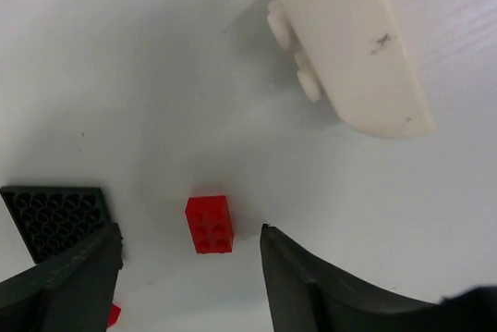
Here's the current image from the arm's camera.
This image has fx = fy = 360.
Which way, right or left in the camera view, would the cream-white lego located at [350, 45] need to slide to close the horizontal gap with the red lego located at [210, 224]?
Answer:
Left
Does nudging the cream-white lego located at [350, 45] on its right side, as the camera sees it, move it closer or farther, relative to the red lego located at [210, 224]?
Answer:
Closer
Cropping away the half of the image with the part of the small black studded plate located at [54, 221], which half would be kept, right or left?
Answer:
Right
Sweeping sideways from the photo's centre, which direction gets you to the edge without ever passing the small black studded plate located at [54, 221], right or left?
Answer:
Right
